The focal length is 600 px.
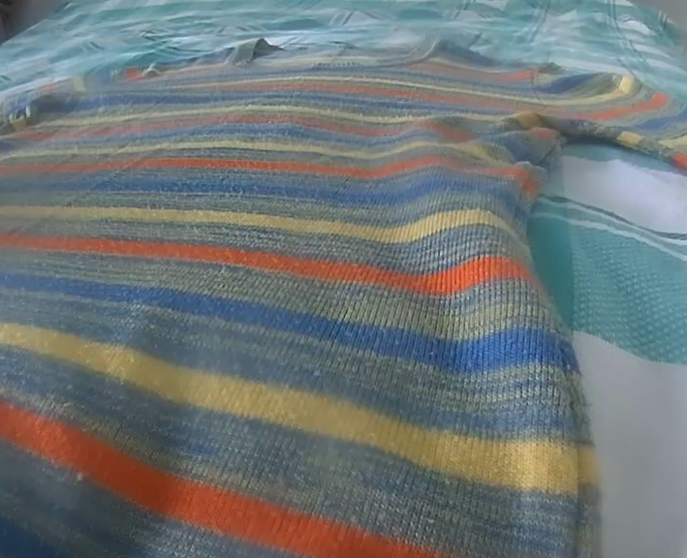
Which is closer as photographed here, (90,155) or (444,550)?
(444,550)

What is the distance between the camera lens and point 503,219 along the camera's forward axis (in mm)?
200

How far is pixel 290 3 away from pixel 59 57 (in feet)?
2.27

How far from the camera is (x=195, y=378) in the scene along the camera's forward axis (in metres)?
0.14

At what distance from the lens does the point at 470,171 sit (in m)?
0.24

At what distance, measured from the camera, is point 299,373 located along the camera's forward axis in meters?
0.14

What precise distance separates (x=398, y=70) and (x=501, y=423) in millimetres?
378

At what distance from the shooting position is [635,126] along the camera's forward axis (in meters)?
0.35

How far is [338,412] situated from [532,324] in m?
0.06

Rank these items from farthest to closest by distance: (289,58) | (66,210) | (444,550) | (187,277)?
1. (289,58)
2. (66,210)
3. (187,277)
4. (444,550)

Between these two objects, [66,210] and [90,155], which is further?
[90,155]

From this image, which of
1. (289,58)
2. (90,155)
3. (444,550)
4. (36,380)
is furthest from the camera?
(289,58)

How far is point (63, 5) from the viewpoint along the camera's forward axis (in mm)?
1702

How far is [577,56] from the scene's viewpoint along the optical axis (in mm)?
617

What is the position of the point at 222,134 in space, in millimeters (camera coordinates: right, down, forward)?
(-62, -78, 304)

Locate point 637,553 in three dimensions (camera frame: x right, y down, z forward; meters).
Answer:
(0.059, 0.052, 0.099)

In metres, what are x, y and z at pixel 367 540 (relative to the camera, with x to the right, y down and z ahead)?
(0.004, 0.048, 0.102)

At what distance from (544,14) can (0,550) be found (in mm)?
1378

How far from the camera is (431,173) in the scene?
9.26 inches

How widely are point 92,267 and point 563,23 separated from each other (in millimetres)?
1147

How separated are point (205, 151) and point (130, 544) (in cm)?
21.2

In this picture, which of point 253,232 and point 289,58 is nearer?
point 253,232

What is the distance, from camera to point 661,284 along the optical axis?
0.18 meters
